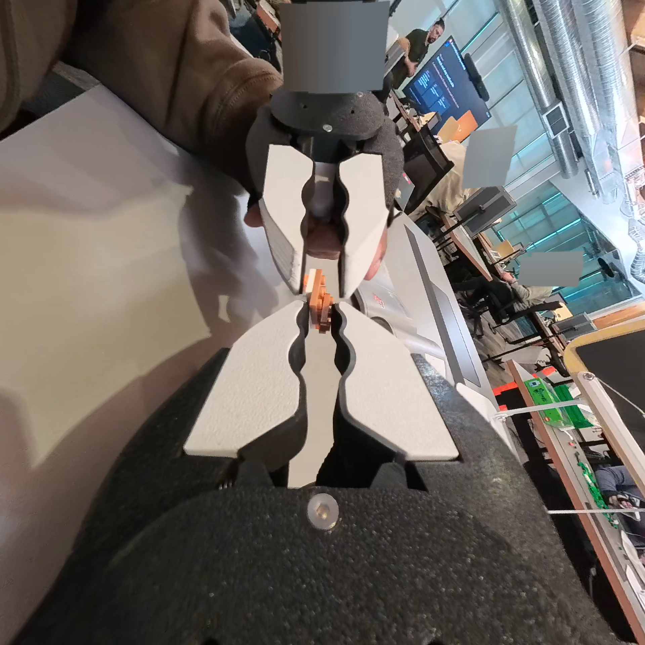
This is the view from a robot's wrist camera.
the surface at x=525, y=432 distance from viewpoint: 61 inches
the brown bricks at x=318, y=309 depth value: 5 inches
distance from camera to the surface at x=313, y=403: 9 inches
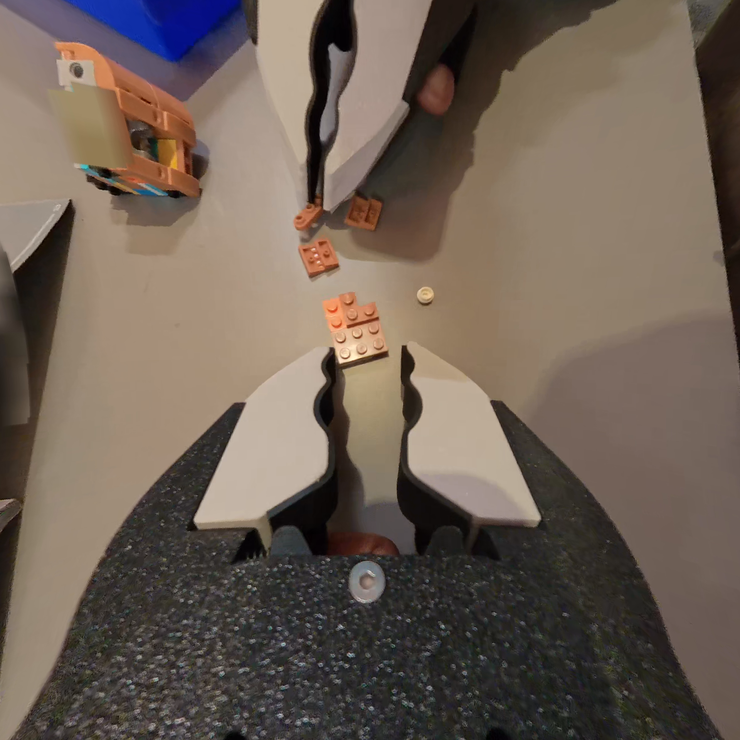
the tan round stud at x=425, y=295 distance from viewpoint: 6 inches
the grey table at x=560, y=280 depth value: 6 inches
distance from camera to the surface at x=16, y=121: 7 inches
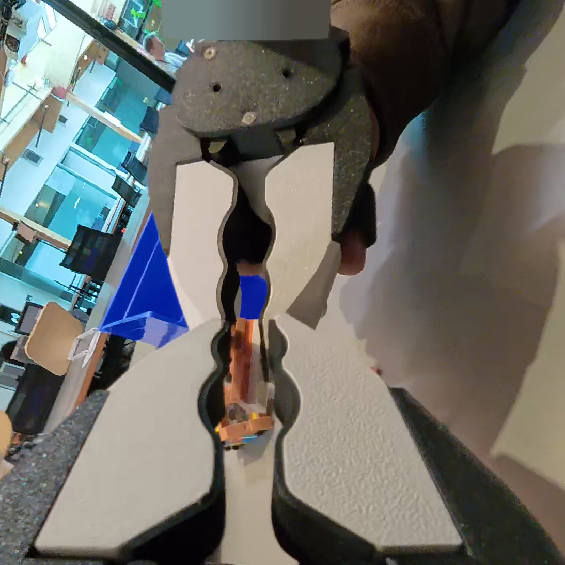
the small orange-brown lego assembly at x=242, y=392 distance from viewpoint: 5 inches
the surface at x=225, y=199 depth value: 7 inches
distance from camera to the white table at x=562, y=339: 7 inches
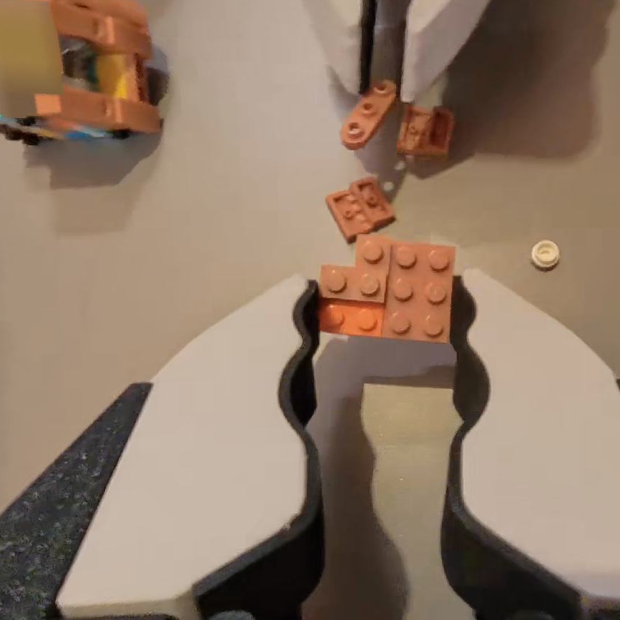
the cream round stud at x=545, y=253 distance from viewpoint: 6 inches
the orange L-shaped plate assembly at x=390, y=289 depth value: 6 inches
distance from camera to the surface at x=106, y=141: 8 inches
